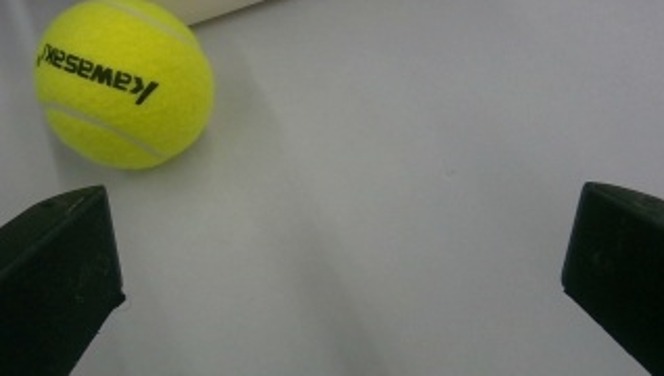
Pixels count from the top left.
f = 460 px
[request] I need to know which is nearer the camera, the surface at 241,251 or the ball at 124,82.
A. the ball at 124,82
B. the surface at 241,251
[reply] A
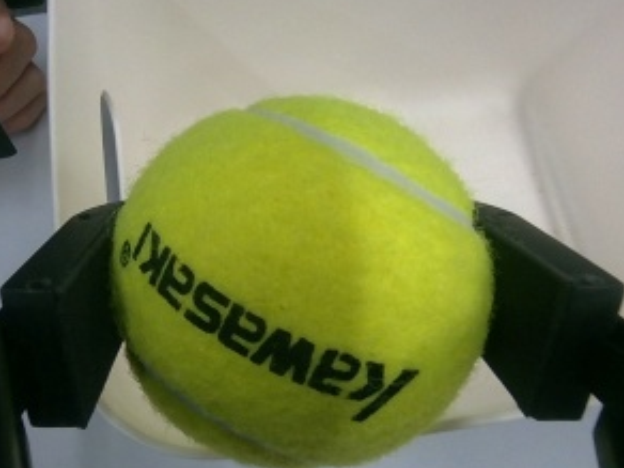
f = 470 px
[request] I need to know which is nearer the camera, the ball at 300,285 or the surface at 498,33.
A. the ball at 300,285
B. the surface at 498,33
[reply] A
